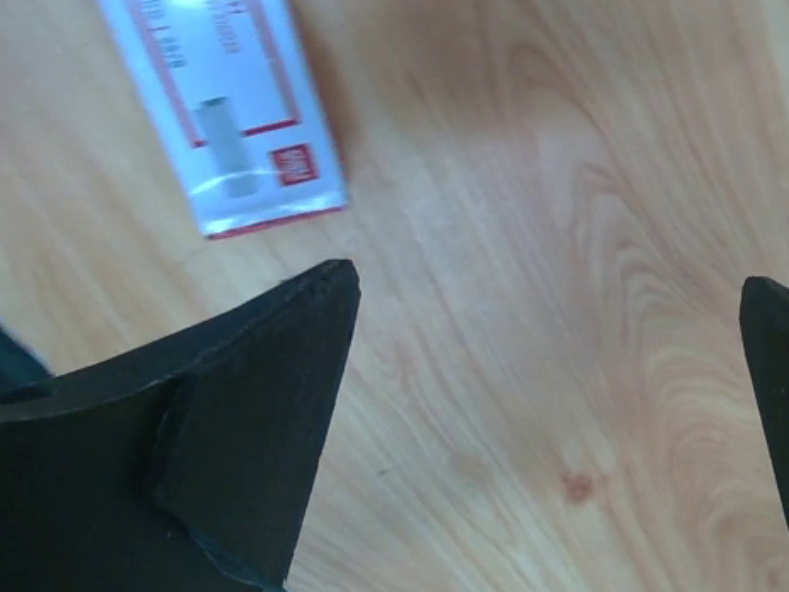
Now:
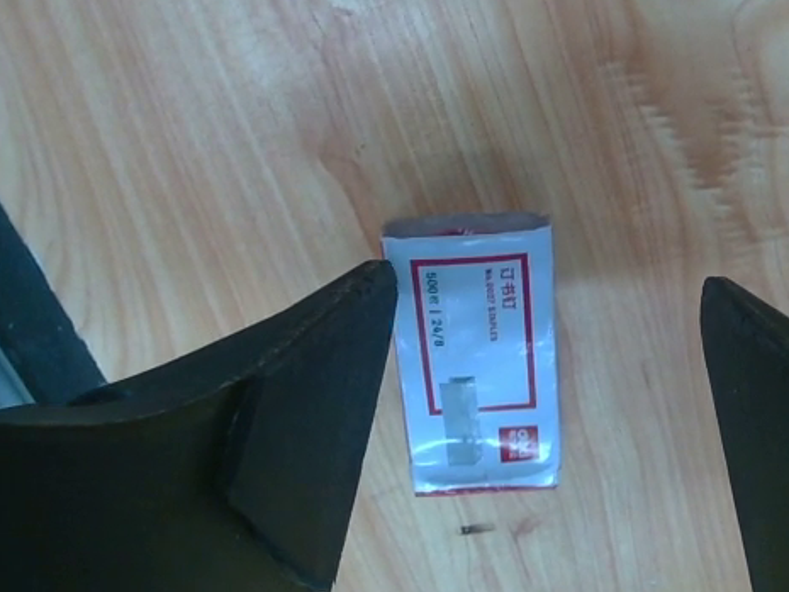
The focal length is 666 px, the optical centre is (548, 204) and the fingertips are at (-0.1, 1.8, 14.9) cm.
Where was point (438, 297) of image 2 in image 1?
[161, 10]
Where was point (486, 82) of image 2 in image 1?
out of view
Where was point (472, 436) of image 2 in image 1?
[246, 166]
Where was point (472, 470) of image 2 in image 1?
[253, 199]
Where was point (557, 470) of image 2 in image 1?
[342, 190]
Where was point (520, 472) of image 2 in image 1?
[301, 194]
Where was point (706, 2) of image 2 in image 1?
out of view
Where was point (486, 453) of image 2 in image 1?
[263, 180]
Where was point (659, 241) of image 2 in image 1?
out of view
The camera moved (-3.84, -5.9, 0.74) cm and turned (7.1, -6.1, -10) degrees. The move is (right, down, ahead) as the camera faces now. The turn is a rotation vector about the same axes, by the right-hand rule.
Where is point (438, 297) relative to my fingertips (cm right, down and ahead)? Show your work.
Same point in image 1: (161, 10)
Lens distortion: small
Without the rotation = (161, 10) rotated by (-7.1, 6.1, 10) degrees = (289, 51)
Parallax in y = 51 - 297 = -246 px
Pixels from centre = 51 - 204 = -153 px
Depth = (focal length * move down - pixels from centre * move ahead) / parallax = (666 * (-5.9) - (-153) * 0.74) / (-246) = (-3929.4 - (-113.22)) / (-246) = -3816.18 / (-246) = 15.5 cm
Right of the camera = (x - centre x) * depth / focal length = (438 - 548) * 15.5 / 666 = -2.6 cm
Down from the camera = (y - centre y) * depth / focal length = (297 - 204) * 15.5 / 666 = 2.2 cm
From the fingertips = (right, down, depth) - fingertips = (-2.6, 2.2, 15.5) - (-0.1, 1.8, 14.9) = (-2.5, 0.4, 0.6) cm
Would the fingertips close on that exact spot? maybe
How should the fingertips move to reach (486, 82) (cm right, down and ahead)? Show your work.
Same point in image 1: out of view, so can't triangulate
Estimated depth: about 15.2 cm
Right of the camera = (x - centre x) * depth / focal length = (486 - 548) * 15.2 / 666 = -1.4 cm
Down from the camera = (y - centre y) * depth / focal length = (82 - 204) * 15.2 / 666 = -2.8 cm
From the fingertips = (right, down, depth) - fingertips = (-1.4, -2.8, 15.2) - (-0.1, 1.8, 14.9) = (-1.3, -4.6, 0.3) cm
Would the fingertips close on that exact spot? no
